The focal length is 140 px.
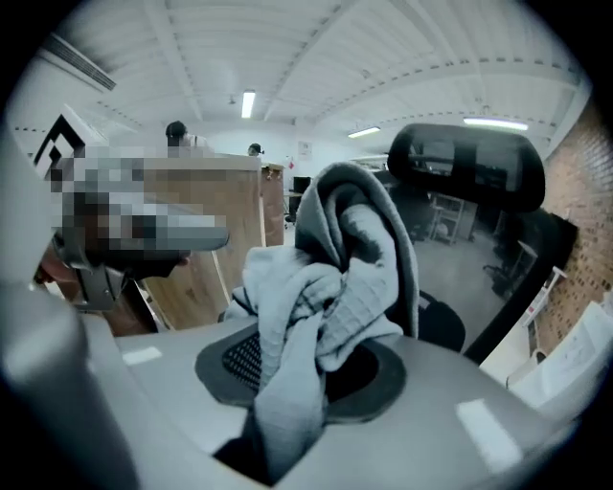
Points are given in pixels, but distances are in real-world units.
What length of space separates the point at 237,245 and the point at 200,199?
284mm

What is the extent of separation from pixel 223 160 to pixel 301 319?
0.741 m

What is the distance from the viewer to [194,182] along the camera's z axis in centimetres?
49.3

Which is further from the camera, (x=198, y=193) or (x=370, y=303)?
(x=198, y=193)

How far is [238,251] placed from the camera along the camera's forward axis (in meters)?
0.723

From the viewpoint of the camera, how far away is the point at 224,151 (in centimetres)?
294.0

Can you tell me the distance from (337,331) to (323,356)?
0.020m

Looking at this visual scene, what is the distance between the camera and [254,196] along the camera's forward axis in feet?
2.406

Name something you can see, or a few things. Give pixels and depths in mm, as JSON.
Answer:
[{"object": "cloth", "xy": [326, 297], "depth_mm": 75}]

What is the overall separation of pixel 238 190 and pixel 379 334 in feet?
2.496

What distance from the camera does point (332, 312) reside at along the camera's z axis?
0.237ft

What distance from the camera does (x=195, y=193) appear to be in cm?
50.8

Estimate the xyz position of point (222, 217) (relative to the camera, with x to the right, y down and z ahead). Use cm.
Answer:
(-39.2, -11.0, 62.4)

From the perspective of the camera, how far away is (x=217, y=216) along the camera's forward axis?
1.981 feet

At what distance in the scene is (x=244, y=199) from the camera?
693 millimetres

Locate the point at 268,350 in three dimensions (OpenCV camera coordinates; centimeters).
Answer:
(-2.1, 6.2, 6.9)
